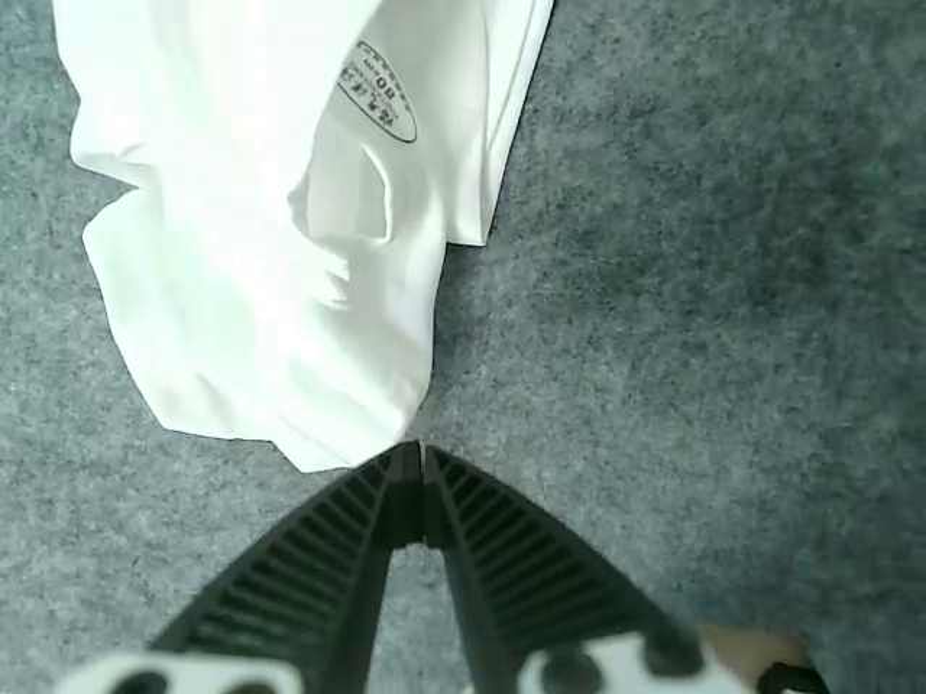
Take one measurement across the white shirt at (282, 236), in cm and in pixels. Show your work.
Physical size: about 10.5 cm
Edge pixels: (84, 236), (486, 236)
Apparent size = 486 - 84 = 402 px
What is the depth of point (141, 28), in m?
0.133
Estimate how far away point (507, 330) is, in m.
0.202
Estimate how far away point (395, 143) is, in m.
0.160
